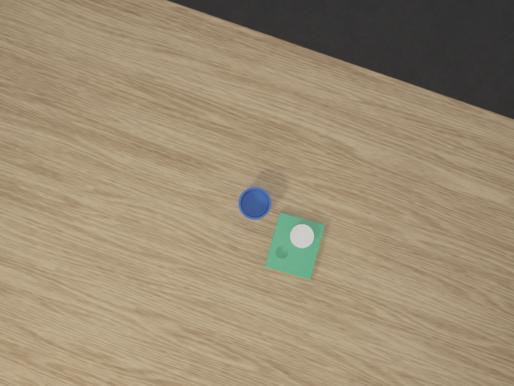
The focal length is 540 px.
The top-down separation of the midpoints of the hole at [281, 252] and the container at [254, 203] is 3.3 inches.
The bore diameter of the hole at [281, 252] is 0.7 inches.
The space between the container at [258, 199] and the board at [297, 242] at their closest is 0.6 inches.
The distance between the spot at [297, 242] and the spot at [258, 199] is 3.5 inches.
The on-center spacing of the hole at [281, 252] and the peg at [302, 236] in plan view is 1.5 inches.
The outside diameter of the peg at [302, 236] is 1.4 inches.
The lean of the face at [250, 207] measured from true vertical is 90 degrees.
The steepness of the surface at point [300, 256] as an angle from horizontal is 0 degrees.
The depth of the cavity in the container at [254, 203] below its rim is 0.6 inches.
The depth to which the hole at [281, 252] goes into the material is 0.3 inches.
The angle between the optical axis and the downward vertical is 5 degrees.
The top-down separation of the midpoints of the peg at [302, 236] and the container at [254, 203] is 3.4 inches.
